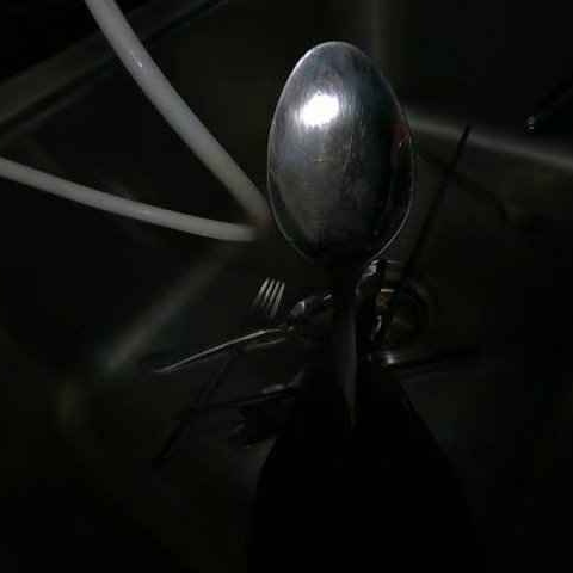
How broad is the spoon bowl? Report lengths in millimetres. Something like 37 mm.
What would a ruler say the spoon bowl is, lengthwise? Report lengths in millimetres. About 54 mm.
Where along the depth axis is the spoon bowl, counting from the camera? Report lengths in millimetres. Close to 118 mm.
